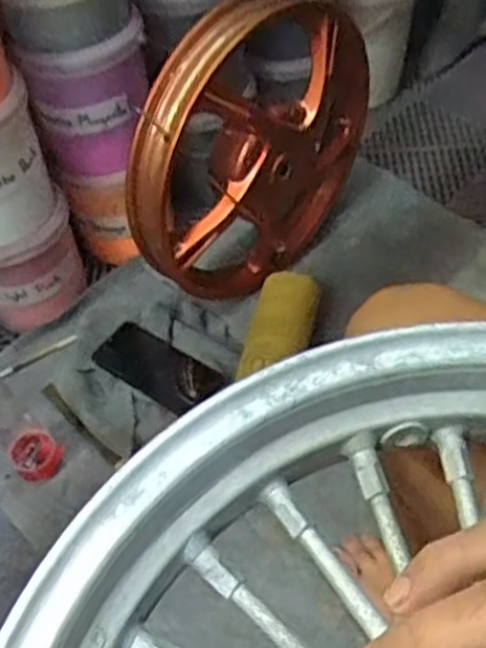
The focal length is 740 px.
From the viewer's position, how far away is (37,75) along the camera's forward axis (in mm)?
850

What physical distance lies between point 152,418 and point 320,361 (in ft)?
2.117

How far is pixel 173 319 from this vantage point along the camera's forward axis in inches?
39.24

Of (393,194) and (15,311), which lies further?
(393,194)

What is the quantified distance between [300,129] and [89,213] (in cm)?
30.6

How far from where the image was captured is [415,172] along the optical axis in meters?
1.197

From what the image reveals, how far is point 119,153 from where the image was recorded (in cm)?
93.5

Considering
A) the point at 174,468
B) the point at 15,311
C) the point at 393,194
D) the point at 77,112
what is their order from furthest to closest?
the point at 393,194, the point at 15,311, the point at 77,112, the point at 174,468

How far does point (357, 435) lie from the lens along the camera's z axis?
1.033 feet

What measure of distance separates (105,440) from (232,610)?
248 mm

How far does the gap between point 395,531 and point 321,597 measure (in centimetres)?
51.3

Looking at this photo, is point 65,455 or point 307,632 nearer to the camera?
point 307,632

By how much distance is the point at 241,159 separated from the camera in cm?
87.2

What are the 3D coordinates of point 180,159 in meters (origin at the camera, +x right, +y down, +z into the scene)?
(-0.088, -0.230, 1.064)

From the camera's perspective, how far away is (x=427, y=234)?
108.5cm

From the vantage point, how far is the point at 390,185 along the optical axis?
1159mm

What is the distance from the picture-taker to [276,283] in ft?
3.143

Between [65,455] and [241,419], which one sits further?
[65,455]

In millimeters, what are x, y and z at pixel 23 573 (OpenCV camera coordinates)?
(-245, 279, 822)

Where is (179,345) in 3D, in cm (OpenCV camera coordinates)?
(-8.2, 2.8, 96.3)

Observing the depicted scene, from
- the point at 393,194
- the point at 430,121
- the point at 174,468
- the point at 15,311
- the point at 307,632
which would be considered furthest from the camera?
the point at 430,121

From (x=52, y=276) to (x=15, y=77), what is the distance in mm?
245

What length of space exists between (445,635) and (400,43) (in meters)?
1.175
